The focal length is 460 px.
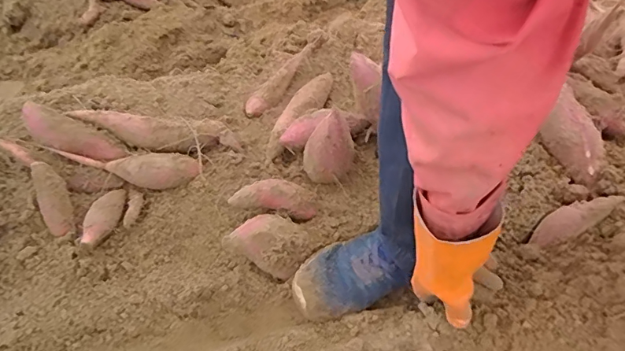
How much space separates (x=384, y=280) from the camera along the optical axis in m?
0.63

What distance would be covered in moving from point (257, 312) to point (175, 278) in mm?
131

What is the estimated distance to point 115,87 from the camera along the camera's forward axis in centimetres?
87.4

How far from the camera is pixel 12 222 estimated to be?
0.70m

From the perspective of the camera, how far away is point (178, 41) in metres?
1.17

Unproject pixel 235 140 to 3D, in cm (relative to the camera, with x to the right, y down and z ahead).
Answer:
(-13.1, -6.0, 78.0)

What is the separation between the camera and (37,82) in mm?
1055

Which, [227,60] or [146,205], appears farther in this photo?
[227,60]

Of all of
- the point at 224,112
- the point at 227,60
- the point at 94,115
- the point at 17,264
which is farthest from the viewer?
the point at 227,60

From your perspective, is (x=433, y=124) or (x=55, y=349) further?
(x=55, y=349)

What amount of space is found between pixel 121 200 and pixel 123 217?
0.03 m

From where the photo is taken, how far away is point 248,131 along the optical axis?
32.60 inches

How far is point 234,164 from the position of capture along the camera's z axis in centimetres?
77.4

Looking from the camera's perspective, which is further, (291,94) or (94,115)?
(291,94)

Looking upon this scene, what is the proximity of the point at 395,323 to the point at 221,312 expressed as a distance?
0.25 meters

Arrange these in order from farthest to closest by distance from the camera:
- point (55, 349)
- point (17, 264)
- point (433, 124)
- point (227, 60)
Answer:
point (227, 60) > point (17, 264) > point (55, 349) > point (433, 124)

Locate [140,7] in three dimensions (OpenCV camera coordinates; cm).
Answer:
(-47.8, -46.7, 127.1)

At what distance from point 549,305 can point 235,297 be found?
0.42 metres

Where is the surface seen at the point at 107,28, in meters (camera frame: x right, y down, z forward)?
(-0.538, -0.385, 1.199)

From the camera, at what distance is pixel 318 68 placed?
926 millimetres

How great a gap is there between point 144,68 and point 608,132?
0.98 m

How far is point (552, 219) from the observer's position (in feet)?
2.23

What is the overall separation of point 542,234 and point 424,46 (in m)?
0.50
